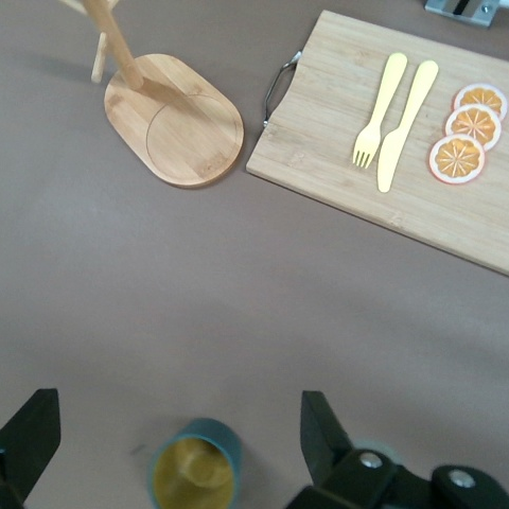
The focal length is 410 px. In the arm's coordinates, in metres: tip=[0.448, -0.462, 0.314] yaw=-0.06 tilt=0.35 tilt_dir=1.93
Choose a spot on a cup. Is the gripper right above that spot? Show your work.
Cup: pixel (194, 474)
Going straight down, the gripper lands at: (239, 374)
Gap right in the image ≈ -0.054 m
Gap up in the image ≈ -0.106 m
Image right, in the arm's axes = (cos(yaw), sin(yaw)) = (cos(-0.06), sin(-0.06)) = (0.998, -0.060)
Image up, in the arm's axes = (-sin(yaw), cos(yaw)) = (0.060, 0.998)
Move = gap right × image right + gap up × image up = -0.054 × (0.998, -0.060) + (-0.106) × (0.060, 0.998) = (-0.060, -0.103) m
Goal = tip + move = (0.448, -0.462) + (-0.060, -0.103) = (0.388, -0.565) m
Distance to move = √((-0.060)² + (-0.103)²) = 0.119 m
Lined up (within 0.02 m)? 0.119 ≥ 0.02, so no
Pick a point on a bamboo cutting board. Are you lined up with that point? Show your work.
Bamboo cutting board: pixel (484, 220)
Going straight down, the gripper lands at: (239, 374)
Gap right in the image ≈ 0.278 m
Gap up in the image ≈ 0.161 m
Image right, in the arm's axes = (cos(yaw), sin(yaw)) = (cos(-0.06), sin(-0.06)) = (0.998, -0.060)
Image up, in the arm's axes = (-sin(yaw), cos(yaw)) = (0.060, 0.998)
Move = gap right × image right + gap up × image up = 0.278 × (0.998, -0.060) + 0.161 × (0.060, 0.998) = (0.287, 0.144) m
Goal = tip + move = (0.448, -0.462) + (0.287, 0.144) = (0.735, -0.318) m
Distance to move = √(0.287² + 0.144²) = 0.321 m
Lined up (within 0.02 m)? 0.321 ≥ 0.02, so no
